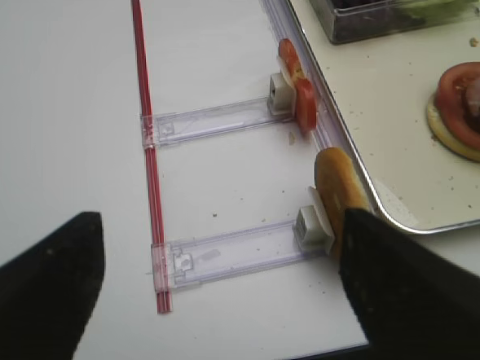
How far ahead of your fingertips is the tray near (379, 81), counting only the way the gripper faces? Measure in m.
Answer:
0.310 m
I'm aiming for the tomato slice near (453, 82): left or right from here?
Answer:
Right
Suppose you drive the end effector forward by 0.2 m. Would you still come up short of the tomato slice near (453, 82)?
Answer:
Yes
Relative to where the hand is now, is the tray near (379, 81) left or right?
Answer:
Right
